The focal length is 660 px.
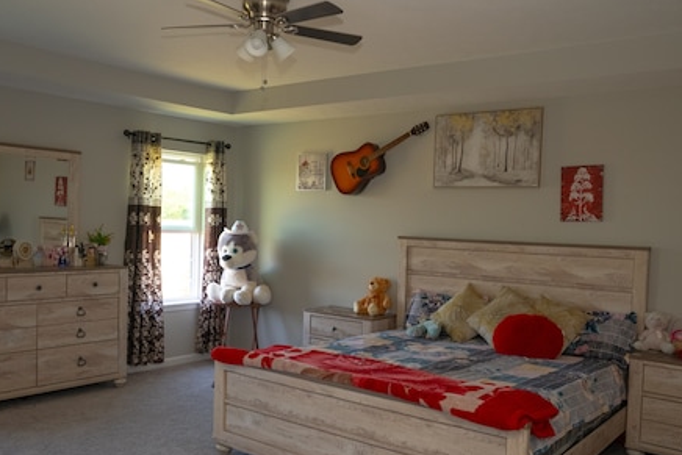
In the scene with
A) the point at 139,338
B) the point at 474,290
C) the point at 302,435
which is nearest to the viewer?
the point at 302,435

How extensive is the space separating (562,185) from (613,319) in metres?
0.96

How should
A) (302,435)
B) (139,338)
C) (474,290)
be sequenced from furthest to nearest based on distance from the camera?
(139,338)
(474,290)
(302,435)

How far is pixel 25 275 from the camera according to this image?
4.53m

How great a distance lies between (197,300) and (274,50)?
3.58 metres

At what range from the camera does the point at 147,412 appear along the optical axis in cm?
447

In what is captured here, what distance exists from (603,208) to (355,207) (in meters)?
2.00

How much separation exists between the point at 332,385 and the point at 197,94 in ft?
10.0

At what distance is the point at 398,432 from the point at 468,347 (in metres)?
1.28

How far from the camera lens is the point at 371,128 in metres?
5.40

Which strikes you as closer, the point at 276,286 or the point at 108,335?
the point at 108,335

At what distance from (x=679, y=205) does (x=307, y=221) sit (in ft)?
9.73

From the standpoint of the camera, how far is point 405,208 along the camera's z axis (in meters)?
5.23

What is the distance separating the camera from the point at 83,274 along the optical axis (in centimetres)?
485

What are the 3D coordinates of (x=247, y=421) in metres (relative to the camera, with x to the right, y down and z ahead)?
(-0.51, 1.06, 3.56)

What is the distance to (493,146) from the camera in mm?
4758

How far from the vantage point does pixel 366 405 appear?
3.08m

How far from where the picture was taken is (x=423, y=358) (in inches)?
149

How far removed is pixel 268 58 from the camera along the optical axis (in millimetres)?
4534

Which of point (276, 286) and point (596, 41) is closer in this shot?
point (596, 41)

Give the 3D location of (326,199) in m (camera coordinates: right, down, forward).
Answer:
(-0.13, -0.24, 5.73)

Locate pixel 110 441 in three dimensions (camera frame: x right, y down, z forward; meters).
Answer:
(-1.38, 1.28, 3.88)
